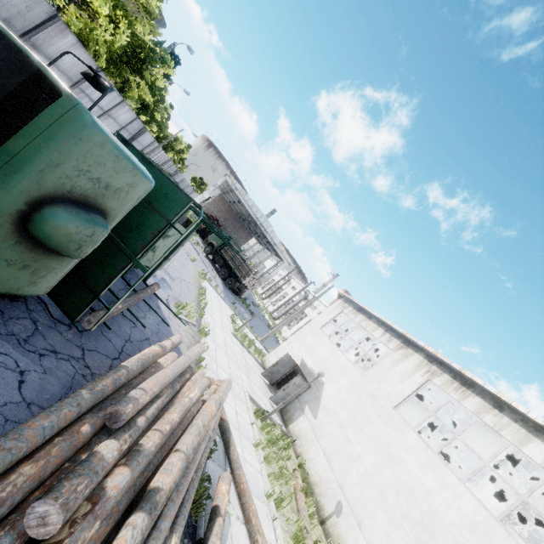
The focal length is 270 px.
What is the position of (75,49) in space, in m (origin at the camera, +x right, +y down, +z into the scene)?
(-5.46, -6.17, 7.55)

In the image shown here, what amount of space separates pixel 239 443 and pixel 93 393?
642 centimetres

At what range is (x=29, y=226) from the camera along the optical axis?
3420 millimetres

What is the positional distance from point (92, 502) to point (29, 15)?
29.5 ft

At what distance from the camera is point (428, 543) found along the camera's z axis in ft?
26.6

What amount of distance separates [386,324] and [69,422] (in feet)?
51.2

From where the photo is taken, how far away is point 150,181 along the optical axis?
4.65 metres

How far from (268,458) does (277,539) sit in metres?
2.49

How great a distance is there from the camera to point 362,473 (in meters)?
10.6

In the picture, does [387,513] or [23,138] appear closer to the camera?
[23,138]

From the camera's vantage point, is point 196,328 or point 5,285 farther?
point 196,328

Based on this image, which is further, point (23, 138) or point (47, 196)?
point (47, 196)

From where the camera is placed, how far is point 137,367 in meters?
5.03

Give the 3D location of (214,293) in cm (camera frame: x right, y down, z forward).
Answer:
(-469, 177, 2225)

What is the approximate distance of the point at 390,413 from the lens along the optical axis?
11.8m

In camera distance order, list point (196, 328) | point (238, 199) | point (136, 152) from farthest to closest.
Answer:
point (238, 199)
point (196, 328)
point (136, 152)

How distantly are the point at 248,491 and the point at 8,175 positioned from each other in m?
7.90

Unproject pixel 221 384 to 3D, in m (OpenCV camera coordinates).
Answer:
(-1.52, 3.37, 8.15)

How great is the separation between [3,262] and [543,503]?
24.8 metres

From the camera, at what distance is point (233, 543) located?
18.5ft

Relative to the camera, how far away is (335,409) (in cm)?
1352

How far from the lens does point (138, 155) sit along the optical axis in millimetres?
5703

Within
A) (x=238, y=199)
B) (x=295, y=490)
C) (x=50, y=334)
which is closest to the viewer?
(x=50, y=334)
